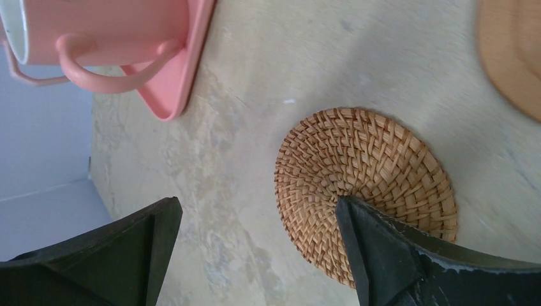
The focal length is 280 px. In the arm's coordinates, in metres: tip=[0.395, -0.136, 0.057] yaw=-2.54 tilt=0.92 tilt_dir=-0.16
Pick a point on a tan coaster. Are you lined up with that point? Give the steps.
Tan coaster: pixel (510, 17)
Spot straight below the gripper: (296, 187)
Error right in the picture ≈ 0.087 m
Error up in the picture ≈ 0.085 m
Picture right, in the arm's axes = (cos(yaw), sin(yaw)) = (cos(-2.54), sin(-2.54)) = (-0.824, -0.566)
Picture up, in the arm's axes = (-sin(yaw), cos(yaw)) = (0.566, -0.824)
Move = error right · picture right + error up · picture up = 0.087 · (-0.824, -0.566) + 0.085 · (0.566, -0.824) = (-0.024, -0.119) m
Goal = tip + move = (0.395, -0.136) + (-0.024, -0.119) = (0.371, -0.255) m
Distance to move = √((-0.024)² + (-0.119)²) = 0.121 m
Lined up (within 0.02 m)? 0.121 ≥ 0.02, so no
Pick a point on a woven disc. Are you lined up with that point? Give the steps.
Woven disc: pixel (350, 153)
Spot straight below the gripper: (296, 187)
Error right in the picture ≈ 0.032 m
Error up in the picture ≈ 0.027 m
Picture right, in the arm's axes = (cos(yaw), sin(yaw)) = (cos(-2.54), sin(-2.54)) = (-0.824, -0.566)
Picture up, in the arm's axes = (-sin(yaw), cos(yaw)) = (0.566, -0.824)
Move = error right · picture right + error up · picture up = 0.032 · (-0.824, -0.566) + 0.027 · (0.566, -0.824) = (-0.011, -0.040) m
Goal = tip + move = (0.395, -0.136) + (-0.011, -0.040) = (0.384, -0.176) m
Distance to move = √((-0.011)² + (-0.040)²) = 0.041 m
Lined up (within 0.02 m)? 0.041 ≥ 0.02, so no
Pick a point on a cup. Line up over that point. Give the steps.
Cup: pixel (74, 34)
Spot straight below the gripper: (296, 187)
Error right in the picture ≈ -0.101 m
Error up in the picture ≈ 0.089 m
Picture right, in the arm's axes = (cos(yaw), sin(yaw)) = (cos(-2.54), sin(-2.54)) = (-0.824, -0.566)
Picture up, in the arm's axes = (-sin(yaw), cos(yaw)) = (0.566, -0.824)
Move = error right · picture right + error up · picture up = -0.101 · (-0.824, -0.566) + 0.089 · (0.566, -0.824) = (0.134, -0.016) m
Goal = tip + move = (0.395, -0.136) + (0.134, -0.016) = (0.529, -0.152) m
Distance to move = √(0.134² + (-0.016)²) = 0.135 m
Lined up before moving (within 0.02 m)? 0.135 ≥ 0.02, so no
